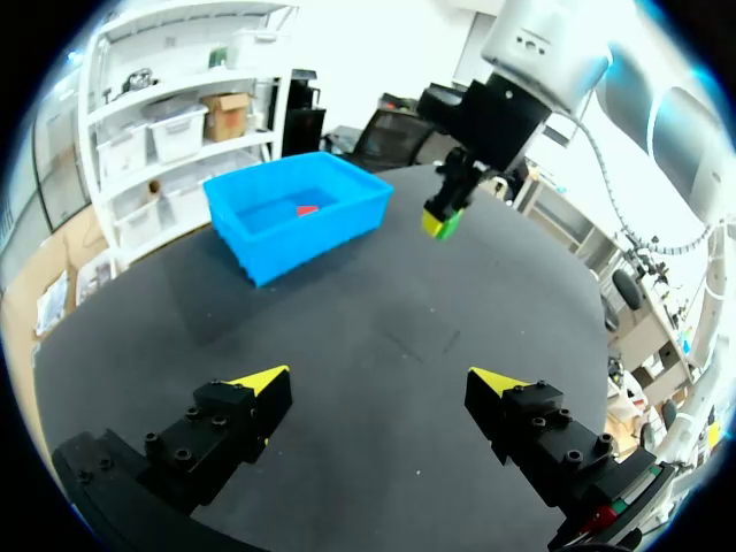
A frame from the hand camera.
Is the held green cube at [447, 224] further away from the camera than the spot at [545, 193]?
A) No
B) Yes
A
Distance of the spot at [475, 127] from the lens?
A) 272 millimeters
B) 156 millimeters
B
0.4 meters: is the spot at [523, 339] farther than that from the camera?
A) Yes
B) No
B
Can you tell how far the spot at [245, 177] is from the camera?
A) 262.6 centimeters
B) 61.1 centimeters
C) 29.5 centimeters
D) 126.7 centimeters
C
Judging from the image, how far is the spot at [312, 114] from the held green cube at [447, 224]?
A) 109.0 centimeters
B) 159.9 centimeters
B
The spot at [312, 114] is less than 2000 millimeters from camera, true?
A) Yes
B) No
A
